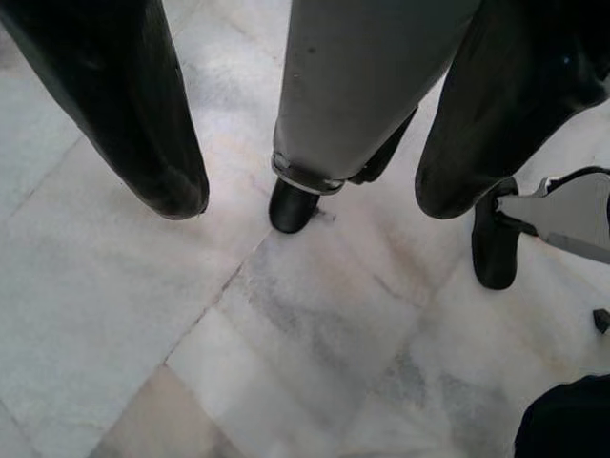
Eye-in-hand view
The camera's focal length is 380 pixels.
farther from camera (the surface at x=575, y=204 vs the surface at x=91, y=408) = surface at x=91, y=408
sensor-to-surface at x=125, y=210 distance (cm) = 57.5
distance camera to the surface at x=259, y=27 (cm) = 59.9
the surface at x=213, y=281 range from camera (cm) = 57.9
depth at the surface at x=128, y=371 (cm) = 56.5
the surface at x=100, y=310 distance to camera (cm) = 56.7
